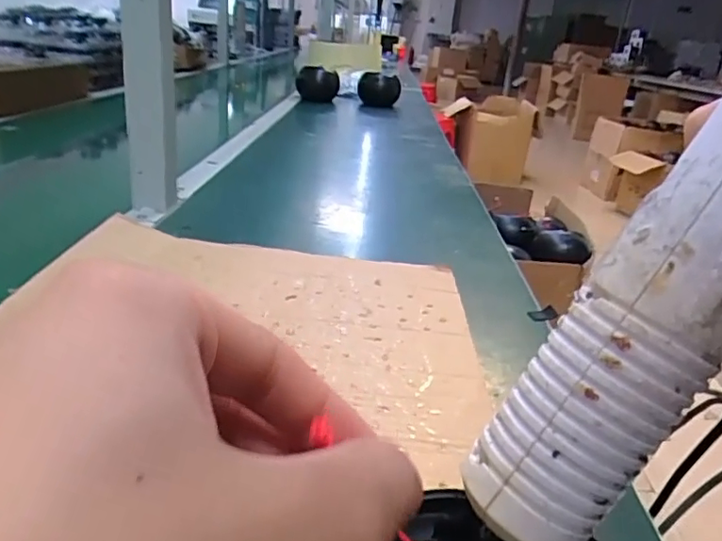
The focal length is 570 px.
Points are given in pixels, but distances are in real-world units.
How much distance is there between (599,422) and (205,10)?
2751 millimetres

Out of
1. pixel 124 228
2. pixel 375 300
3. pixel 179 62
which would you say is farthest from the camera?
pixel 179 62

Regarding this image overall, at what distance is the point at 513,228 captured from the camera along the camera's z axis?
1285 millimetres

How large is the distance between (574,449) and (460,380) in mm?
256

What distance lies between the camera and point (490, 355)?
435mm

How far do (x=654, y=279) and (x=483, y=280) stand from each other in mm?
452

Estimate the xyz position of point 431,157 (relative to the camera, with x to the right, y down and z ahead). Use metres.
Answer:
(0.138, -0.222, 1.122)

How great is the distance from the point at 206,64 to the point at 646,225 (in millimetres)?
2367

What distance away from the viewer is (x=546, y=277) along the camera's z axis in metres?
1.12

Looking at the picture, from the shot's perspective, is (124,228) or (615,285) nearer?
(615,285)

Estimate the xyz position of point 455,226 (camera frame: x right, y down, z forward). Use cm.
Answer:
(12.2, -5.6, 73.1)

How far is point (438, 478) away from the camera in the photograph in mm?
312

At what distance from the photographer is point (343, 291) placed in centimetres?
49.7

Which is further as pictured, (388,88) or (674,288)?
(388,88)

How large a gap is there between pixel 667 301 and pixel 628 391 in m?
0.02

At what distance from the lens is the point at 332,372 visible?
38.9 centimetres

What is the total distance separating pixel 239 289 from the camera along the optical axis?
487 mm

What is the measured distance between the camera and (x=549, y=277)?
1.12 metres

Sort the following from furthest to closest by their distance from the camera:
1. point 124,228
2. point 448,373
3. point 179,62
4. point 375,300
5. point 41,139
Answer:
point 179,62 > point 41,139 > point 124,228 > point 375,300 > point 448,373

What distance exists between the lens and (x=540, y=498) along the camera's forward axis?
0.15 m

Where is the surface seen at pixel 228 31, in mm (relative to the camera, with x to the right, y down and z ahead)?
(-607, -1096, 2613)

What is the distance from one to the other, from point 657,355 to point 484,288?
0.43m
